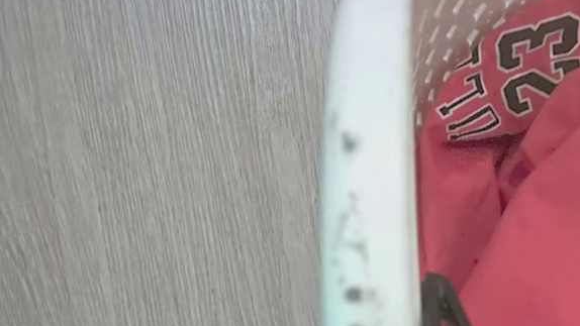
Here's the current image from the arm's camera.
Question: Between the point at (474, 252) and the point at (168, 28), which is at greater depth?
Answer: The point at (168, 28).

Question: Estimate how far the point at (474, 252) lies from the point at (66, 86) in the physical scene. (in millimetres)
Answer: 285 mm.

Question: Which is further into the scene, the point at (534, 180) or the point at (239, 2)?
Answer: The point at (239, 2).

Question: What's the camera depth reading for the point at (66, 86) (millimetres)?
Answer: 354 mm.

